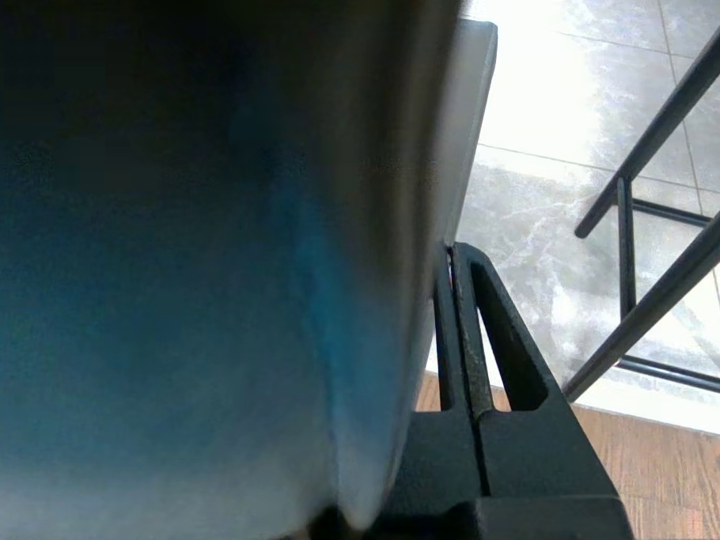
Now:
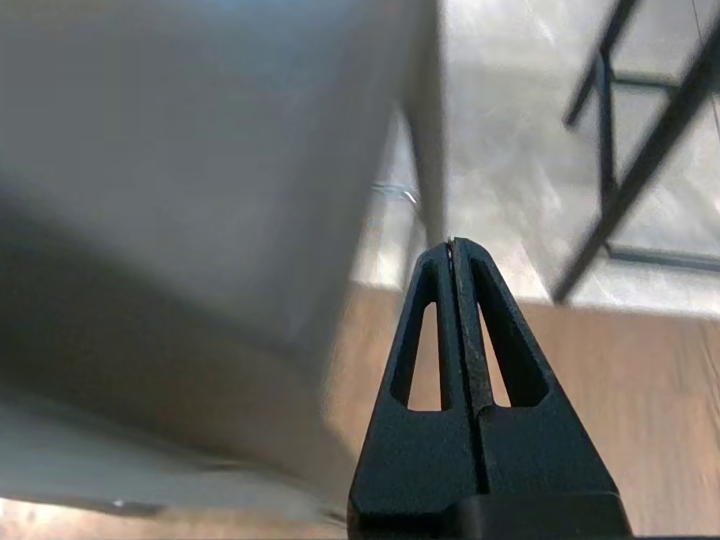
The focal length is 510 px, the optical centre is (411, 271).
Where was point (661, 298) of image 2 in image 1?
[661, 408]
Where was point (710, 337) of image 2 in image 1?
[706, 451]
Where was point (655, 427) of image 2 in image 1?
[656, 537]
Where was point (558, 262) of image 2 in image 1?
[566, 360]
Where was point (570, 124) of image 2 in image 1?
[580, 235]
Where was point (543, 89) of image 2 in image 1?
[558, 201]
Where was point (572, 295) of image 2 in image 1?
[582, 394]
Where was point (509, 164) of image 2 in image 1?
[524, 262]
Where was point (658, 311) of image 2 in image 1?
[659, 420]
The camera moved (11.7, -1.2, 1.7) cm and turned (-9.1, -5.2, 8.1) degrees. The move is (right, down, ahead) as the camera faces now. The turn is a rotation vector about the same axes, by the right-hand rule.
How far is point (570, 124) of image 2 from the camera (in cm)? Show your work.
Same point in image 1: (580, 235)
Lens distortion: small
With the camera's turn undone = (580, 235) rotated by (9.1, 5.2, -8.1) degrees = (626, 121)
Shift in x = 626 − 570 = 56 px
Pixels from centre = 626 − 411 = 215 px
Depth = (focal length × move right − pixels from centre × move ahead) ÷ shift = (510 × 11.7 − 215 × 1.7) ÷ 56 = (5967 − 365.5) ÷ 56 = 5601.5 ÷ 56 = 100.0 cm
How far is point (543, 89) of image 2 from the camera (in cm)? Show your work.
Same point in image 1: (558, 201)
Lens distortion: small
With the camera's turn undone = (558, 201) rotated by (9.1, 5.2, -8.1) degrees = (598, 87)
Shift in x = 598 − 543 = 55 px
Pixels from centre = 598 − 411 = 187 px
Depth = (focal length × move right − pixels from centre × move ahead) ÷ shift = (510 × 11.7 − 187 × 1.7) ÷ 55 = (5967 − 317.9) ÷ 55 = 5649.1 ÷ 55 = 102.7 cm
